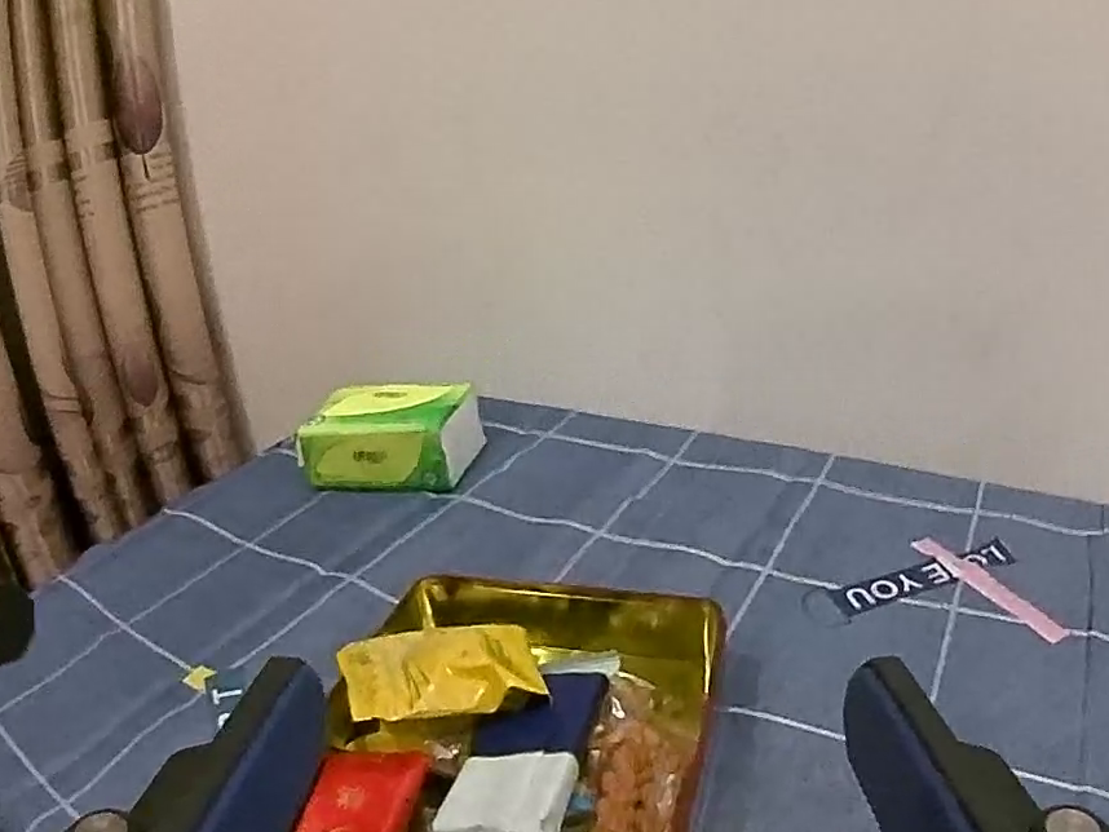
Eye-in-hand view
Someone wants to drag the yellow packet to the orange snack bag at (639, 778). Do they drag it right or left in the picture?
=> right
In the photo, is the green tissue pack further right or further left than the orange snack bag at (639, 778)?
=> left
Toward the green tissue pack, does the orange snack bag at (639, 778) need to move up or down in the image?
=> up
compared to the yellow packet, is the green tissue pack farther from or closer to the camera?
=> farther
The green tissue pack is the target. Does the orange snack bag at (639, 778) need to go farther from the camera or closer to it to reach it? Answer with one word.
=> farther
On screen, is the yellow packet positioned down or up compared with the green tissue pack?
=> down
